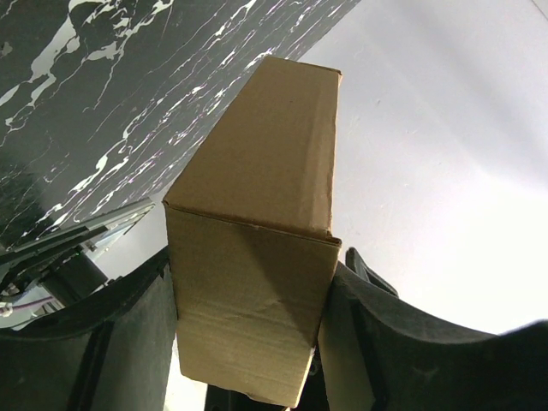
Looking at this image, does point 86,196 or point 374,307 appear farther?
point 86,196

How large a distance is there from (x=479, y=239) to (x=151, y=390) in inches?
29.83

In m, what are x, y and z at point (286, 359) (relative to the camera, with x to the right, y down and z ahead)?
(0.004, 0.055, 0.131)

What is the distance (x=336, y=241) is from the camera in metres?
0.10

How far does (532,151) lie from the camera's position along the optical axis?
70.2cm

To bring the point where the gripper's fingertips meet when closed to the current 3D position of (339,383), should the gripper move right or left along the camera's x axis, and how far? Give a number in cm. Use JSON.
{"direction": "right", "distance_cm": 3.0}

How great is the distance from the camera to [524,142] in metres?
0.70

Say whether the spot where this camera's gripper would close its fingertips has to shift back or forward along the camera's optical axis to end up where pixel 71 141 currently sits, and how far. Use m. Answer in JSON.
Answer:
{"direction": "forward", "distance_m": 0.068}

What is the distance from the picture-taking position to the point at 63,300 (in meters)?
0.43

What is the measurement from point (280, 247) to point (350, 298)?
23 mm

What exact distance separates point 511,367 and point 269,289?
7.7cm

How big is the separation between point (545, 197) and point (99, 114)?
78.7 cm

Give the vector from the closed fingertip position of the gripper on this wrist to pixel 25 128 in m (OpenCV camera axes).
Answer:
(-0.105, -0.056, 0.017)

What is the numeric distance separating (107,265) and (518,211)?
820 mm

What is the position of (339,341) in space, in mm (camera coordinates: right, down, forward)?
(18, 37, 101)

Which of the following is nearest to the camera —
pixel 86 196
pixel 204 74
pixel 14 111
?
pixel 14 111

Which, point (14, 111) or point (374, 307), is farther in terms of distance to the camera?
point (14, 111)

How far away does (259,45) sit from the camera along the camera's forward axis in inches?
14.61

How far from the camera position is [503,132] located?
2.284 feet

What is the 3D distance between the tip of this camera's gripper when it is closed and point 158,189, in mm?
544

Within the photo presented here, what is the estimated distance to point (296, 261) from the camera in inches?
4.13

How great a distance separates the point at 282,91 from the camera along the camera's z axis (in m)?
0.16

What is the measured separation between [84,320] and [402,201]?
2.310 ft

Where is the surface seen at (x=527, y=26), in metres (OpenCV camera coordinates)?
(0.441, -0.313, 0.669)

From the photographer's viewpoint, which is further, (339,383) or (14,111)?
(14,111)

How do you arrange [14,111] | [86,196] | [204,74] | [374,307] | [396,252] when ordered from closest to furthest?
[374,307], [14,111], [204,74], [86,196], [396,252]

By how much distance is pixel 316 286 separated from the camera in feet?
0.36
